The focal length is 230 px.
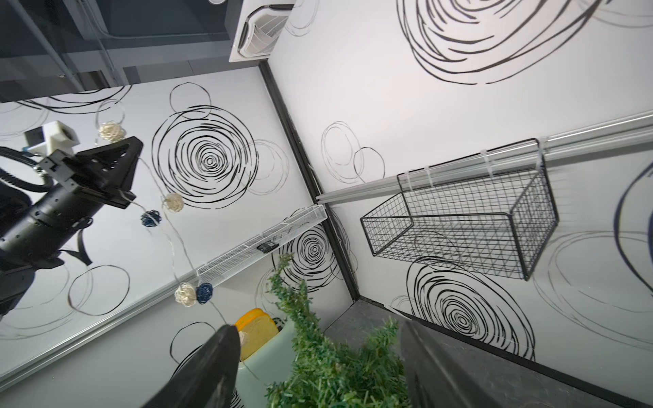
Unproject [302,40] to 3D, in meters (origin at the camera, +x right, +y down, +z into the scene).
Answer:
(-0.052, -0.448, 0.674)

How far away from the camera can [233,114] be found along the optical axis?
2.645 feet

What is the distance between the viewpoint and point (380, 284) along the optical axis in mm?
854

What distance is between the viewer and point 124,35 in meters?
2.366

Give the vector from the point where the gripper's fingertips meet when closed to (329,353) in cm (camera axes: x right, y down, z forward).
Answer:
(0.8, 7.8, 11.5)

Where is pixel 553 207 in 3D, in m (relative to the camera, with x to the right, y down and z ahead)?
(0.352, 0.006, 0.344)

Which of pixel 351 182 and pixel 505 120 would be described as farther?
pixel 351 182

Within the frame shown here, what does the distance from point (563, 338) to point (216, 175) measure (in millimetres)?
934

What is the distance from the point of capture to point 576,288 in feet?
1.308

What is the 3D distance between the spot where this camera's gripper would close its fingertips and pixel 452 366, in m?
0.048

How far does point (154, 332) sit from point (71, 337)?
0.167m

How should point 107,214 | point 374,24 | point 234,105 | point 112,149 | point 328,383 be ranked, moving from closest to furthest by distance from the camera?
point 328,383
point 112,149
point 374,24
point 107,214
point 234,105

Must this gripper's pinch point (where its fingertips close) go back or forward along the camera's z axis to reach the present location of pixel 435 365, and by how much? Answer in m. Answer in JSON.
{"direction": "back", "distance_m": 0.026}

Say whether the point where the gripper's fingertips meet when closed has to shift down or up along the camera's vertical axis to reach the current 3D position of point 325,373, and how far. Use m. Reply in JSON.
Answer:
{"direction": "down", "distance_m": 0.098}

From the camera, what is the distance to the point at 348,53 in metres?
0.568

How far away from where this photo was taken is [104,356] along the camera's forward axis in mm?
592

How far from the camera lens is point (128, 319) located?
602mm

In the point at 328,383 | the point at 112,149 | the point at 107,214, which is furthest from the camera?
the point at 107,214

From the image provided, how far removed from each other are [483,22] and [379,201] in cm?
43.8

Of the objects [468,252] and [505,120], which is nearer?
[505,120]

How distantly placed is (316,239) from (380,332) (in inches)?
26.54

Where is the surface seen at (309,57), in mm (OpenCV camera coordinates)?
(-31, -405, 678)

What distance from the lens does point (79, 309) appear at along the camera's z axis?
1.882 ft

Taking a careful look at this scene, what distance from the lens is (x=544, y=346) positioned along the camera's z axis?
0.470 metres

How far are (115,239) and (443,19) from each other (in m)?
0.890

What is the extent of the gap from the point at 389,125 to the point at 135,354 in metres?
0.881

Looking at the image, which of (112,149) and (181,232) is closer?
(112,149)
